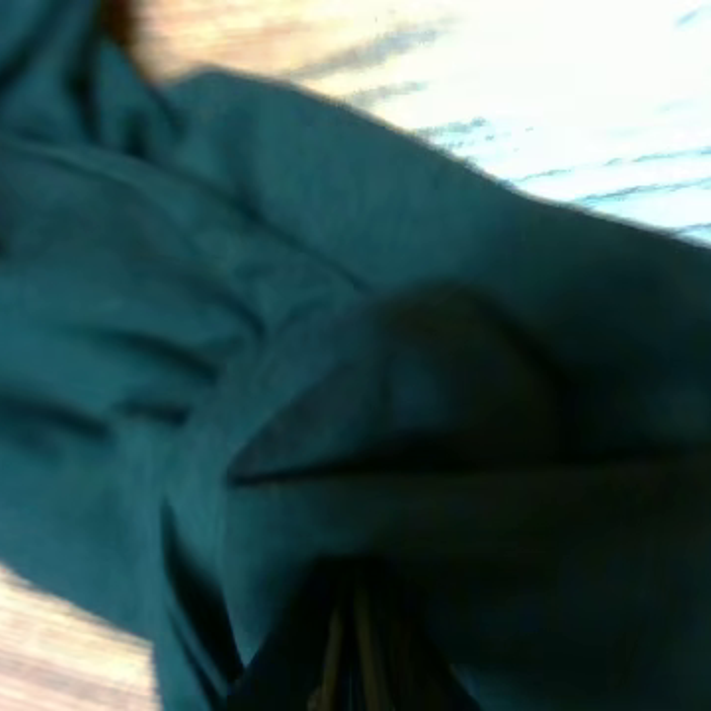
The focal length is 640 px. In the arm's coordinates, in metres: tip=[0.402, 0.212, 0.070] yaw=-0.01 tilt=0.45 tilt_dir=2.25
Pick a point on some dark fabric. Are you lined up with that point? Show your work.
Dark fabric: pixel (166, 346)
Where the gripper would land: (403, 507)
Gap right in the picture: about -0.071 m
Gap up in the picture: about 0.029 m
Picture right, in the arm's axes = (cos(yaw), sin(yaw)) = (cos(-0.01), sin(-0.01)) = (1.000, -0.010)
Picture up, in the arm's axes = (-sin(yaw), cos(yaw)) = (0.010, 1.000)
Move = gap right * picture right + gap up * picture up = -0.071 * (1.000, -0.010) + 0.029 * (0.010, 1.000) = (-0.071, 0.030) m
Goal = tip + move = (0.402, 0.212) + (-0.071, 0.030) = (0.331, 0.242) m
Distance to move = sqrt((-0.071)^2 + 0.030^2) = 0.077 m
Lined up (within 0.02 m)? 0.077 >= 0.02, so no
